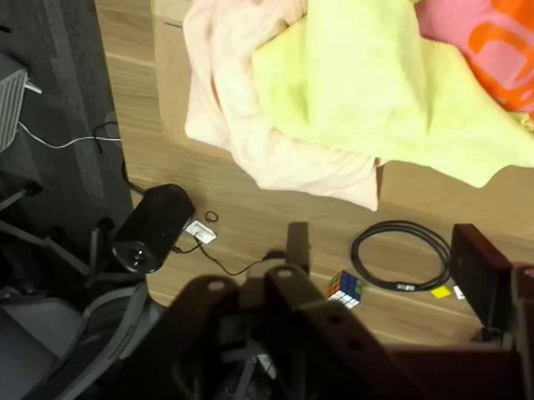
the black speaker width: 11.1 cm
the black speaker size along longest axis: 20.2 cm
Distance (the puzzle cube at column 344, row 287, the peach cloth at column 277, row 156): 64.9 cm
